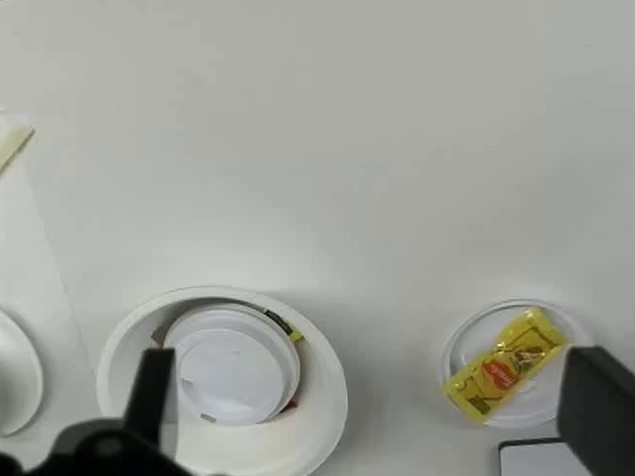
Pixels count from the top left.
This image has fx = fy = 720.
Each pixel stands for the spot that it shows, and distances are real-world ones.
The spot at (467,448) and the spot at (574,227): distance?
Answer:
Roughly 17.0 centimetres in a straight line.
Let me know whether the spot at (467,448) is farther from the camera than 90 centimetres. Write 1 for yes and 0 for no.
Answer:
0
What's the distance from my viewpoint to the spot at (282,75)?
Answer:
40.9 centimetres or so.
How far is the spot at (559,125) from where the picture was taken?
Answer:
About 41.8 centimetres from the camera.
